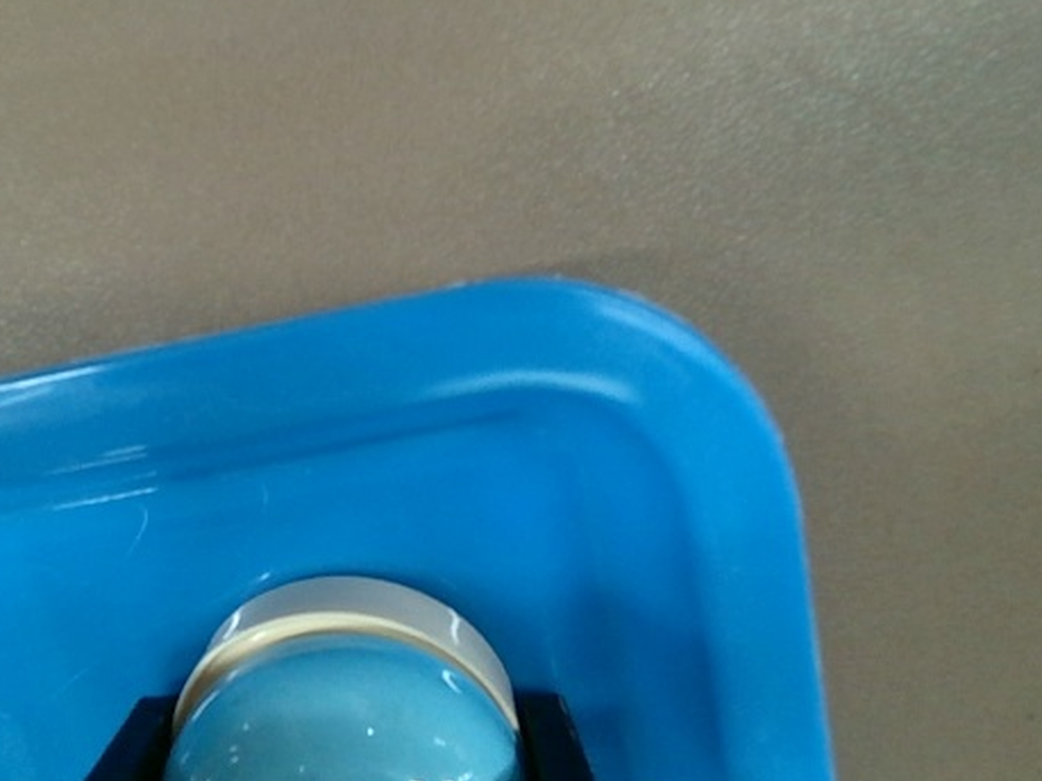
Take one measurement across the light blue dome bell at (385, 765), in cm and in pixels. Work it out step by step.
Physical size ≈ 5.3 cm
Edge pixels: (166, 765), (521, 765)
Size in the image = 521 − 166 = 355 px
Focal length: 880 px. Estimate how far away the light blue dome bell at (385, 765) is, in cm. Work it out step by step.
Distance from the camera = focal length × physical size / size in the image = 880 × 5.3 / 355 = 13.1 cm
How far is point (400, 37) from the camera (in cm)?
13.7
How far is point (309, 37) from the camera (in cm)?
13.7
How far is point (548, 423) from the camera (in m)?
0.14
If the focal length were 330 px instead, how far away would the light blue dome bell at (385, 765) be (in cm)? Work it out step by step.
Distance from the camera = focal length × physical size / size in the image = 330 × 5.3 / 355 = 4.9 cm
